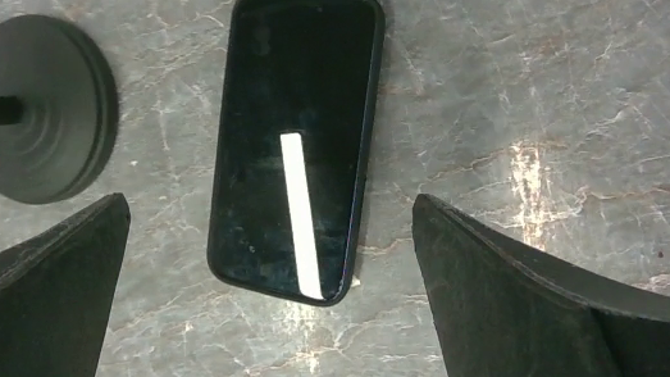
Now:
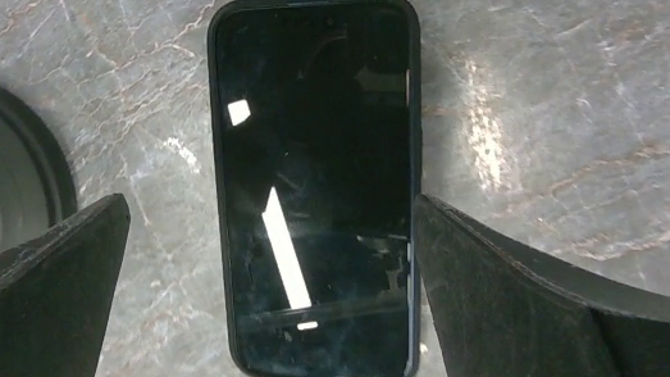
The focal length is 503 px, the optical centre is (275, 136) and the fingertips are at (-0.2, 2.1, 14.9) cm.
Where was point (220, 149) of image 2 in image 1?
[227, 98]
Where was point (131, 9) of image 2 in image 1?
out of view
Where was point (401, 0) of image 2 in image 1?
[373, 1]
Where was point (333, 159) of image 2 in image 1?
[307, 114]
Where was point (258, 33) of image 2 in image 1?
[268, 13]
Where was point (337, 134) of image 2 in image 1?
[313, 95]
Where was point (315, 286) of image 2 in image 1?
[278, 211]
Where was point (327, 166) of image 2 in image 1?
[302, 118]
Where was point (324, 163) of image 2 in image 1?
[300, 115]
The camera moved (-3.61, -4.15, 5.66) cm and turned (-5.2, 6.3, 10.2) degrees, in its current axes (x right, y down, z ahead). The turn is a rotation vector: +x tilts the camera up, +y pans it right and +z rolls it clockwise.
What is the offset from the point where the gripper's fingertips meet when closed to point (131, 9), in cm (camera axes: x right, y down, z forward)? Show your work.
Match in image 1: out of view, so can't triangulate
Estimated depth ≈ 19.7 cm
Right of the camera = (x − centre x) × depth / focal length = (131 − 275) × 19.7 / 503 = -5.6 cm
Down from the camera = (y − centre y) × depth / focal length = (9 − 136) × 19.7 / 503 = -5.0 cm
From the fingertips = (right, down, depth) − fingertips = (-5.6, -5.0, 19.7) − (-0.2, 2.1, 14.9) = (-5.4, -7.1, 4.8) cm
Between the fingers? no
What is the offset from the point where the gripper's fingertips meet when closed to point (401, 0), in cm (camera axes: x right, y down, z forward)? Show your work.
Match in image 1: (373, 1)
Lens distortion: small
With the camera's turn undone = (373, 1) rotated by (5.2, -6.3, -10.2) degrees = (289, -58)
Parallax in x = 289 − 401 = -112 px
Pixels from centre = 289 − 275 = 14 px
Depth = (focal length × move right − pixels from centre × move ahead) / parallax = (503 × (-3.61) − 14 × 5.66) / (-112) = (-1815.83 − 79.24) / (-112) = -1895.07 / (-112) = 16.9 cm
Right of the camera = (x − centre x) × depth / focal length = (401 − 275) × 16.9 / 503 = 4.2 cm
Down from the camera = (y − centre y) × depth / focal length = (0 − 136) × 16.9 / 503 = -4.6 cm
From the fingertips = (right, down, depth) − fingertips = (4.2, -4.6, 16.9) − (-0.2, 2.1, 14.9) = (4.4, -6.7, 2.0) cm
Between the fingers? no
